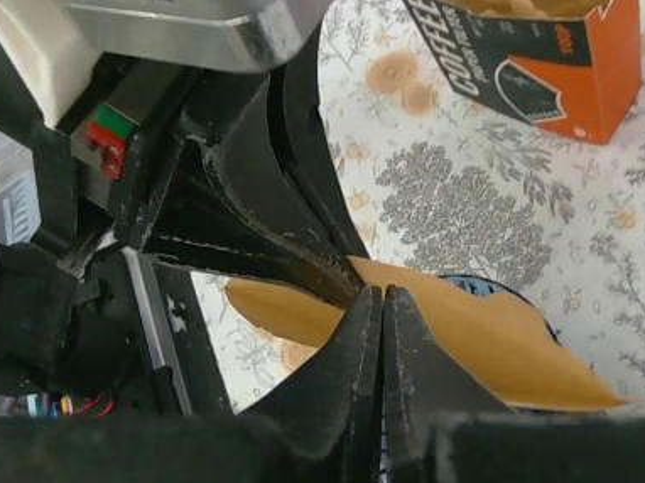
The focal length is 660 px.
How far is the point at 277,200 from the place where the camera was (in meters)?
0.18

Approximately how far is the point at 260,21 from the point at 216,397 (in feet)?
1.43

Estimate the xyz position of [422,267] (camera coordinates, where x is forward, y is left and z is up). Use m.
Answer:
(0.463, -0.071, -0.018)

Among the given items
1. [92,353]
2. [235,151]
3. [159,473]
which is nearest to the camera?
[159,473]

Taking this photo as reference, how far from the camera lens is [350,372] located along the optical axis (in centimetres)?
9.4

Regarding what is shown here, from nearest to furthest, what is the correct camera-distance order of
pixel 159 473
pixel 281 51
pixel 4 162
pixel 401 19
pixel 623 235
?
pixel 159 473 → pixel 281 51 → pixel 623 235 → pixel 401 19 → pixel 4 162

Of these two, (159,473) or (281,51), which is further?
(281,51)

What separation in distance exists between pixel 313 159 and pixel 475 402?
4.61 inches

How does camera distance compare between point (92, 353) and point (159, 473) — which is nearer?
point (159, 473)

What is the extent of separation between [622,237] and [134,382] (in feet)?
1.22

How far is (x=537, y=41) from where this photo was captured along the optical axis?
370 millimetres

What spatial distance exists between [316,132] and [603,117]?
296 millimetres

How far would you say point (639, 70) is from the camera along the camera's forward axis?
16.71 inches

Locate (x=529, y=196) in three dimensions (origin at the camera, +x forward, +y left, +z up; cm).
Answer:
(45.0, -14.4, 3.1)

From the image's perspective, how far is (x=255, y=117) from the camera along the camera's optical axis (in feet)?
0.50

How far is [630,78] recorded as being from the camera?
42.1 centimetres

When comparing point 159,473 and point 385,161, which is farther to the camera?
point 385,161

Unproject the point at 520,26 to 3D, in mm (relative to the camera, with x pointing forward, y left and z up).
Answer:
(363, -113, 123)

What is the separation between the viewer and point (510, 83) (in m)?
0.43

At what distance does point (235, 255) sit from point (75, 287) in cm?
28.7

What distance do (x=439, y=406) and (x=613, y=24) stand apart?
1.146ft

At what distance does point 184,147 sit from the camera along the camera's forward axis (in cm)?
14.8

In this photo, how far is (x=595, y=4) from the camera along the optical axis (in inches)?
14.68
